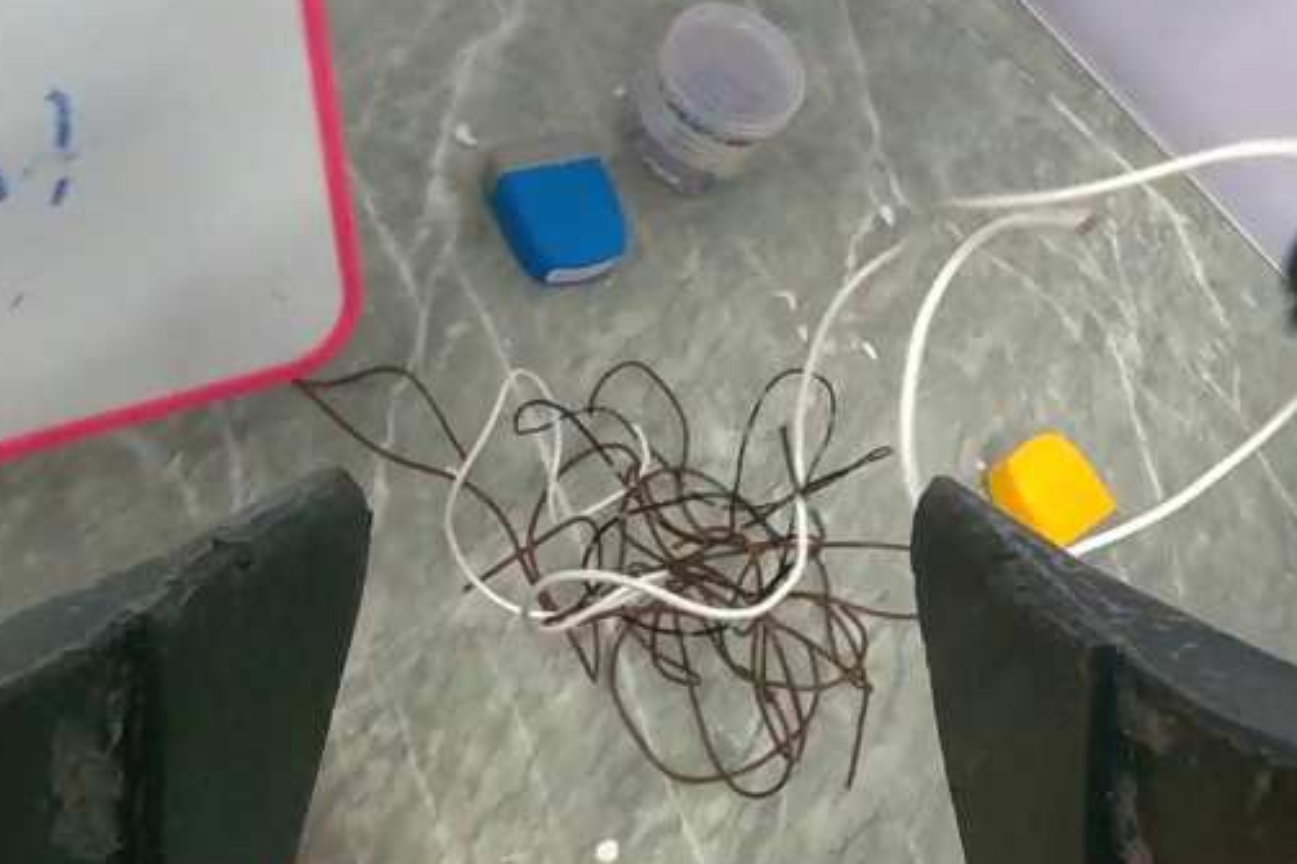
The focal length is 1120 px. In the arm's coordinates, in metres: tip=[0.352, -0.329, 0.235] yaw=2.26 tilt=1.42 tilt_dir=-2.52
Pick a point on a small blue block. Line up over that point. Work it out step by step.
Small blue block: at (550, 189)
Where the gripper would land: (377, 767)
Gap right in the image ≈ 0.031 m
Gap up in the image ≈ 0.204 m
Image right, in the arm's axes = (cos(yaw), sin(yaw)) = (cos(2.26), sin(2.26)) = (-0.636, 0.772)
Image up, in the arm's axes = (-sin(yaw), cos(yaw)) = (-0.772, -0.636)
Move = gap right * image right + gap up * image up = 0.031 * (-0.636, 0.772) + 0.204 * (-0.772, -0.636) = (-0.177, -0.106) m
New position = tip + move = (0.352, -0.329) + (-0.177, -0.106) = (0.175, -0.435) m
Distance to move = sqrt((-0.177)^2 + (-0.106)^2) = 0.206 m
Already lined up (within 0.02 m)? 0.206 >= 0.02, so no
